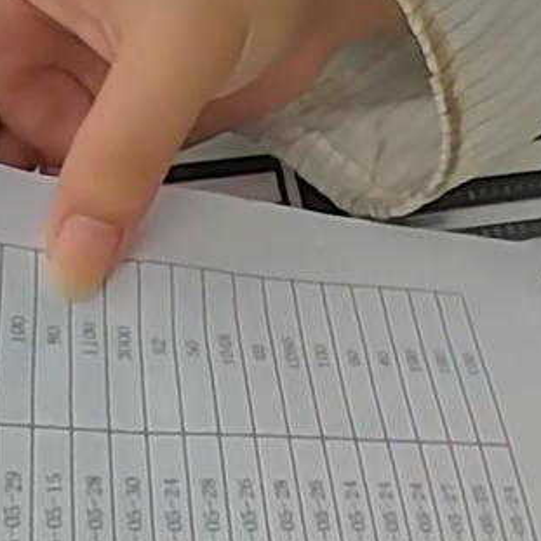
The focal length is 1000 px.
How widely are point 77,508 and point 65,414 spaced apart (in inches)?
0.75

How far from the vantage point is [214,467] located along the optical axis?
8.09 inches

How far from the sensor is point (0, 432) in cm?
19.3

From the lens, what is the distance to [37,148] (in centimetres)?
24.6

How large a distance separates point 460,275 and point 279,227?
50 millimetres

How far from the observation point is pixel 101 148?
20.2 cm

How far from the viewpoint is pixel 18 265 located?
0.698 feet

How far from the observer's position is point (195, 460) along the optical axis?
205mm

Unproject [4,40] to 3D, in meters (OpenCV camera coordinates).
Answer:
(-0.061, -0.052, 0.222)

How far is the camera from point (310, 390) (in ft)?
0.738

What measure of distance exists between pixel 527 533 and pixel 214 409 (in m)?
0.072

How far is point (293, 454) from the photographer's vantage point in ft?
0.699

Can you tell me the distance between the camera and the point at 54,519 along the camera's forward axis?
0.187 metres

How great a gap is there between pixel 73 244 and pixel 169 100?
0.037 m

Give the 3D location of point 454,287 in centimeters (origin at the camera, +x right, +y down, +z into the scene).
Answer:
(4.6, 0.4, 25.8)

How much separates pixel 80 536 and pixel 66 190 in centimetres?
6.8

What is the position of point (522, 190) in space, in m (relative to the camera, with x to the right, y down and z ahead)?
(0.071, -0.023, 0.286)
